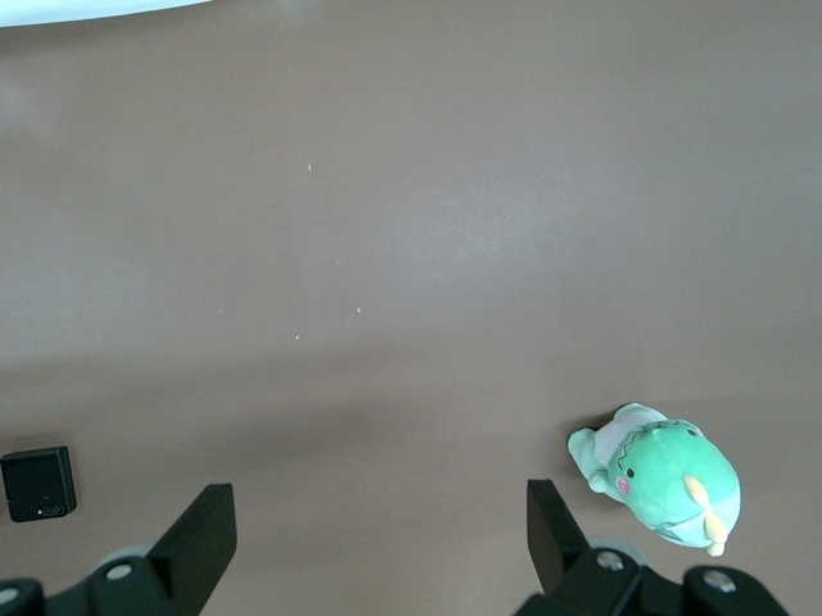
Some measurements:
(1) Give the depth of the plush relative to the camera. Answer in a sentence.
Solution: The depth of the plush is 17.0in.
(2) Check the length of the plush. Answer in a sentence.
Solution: The span of the plush along its longest direction is 6.0in.
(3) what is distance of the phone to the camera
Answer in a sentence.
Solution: Along the camera's viewing axis, the phone is 23.5in out.
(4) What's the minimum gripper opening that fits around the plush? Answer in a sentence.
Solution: Side to side, the width of the plush is about 3.8in.
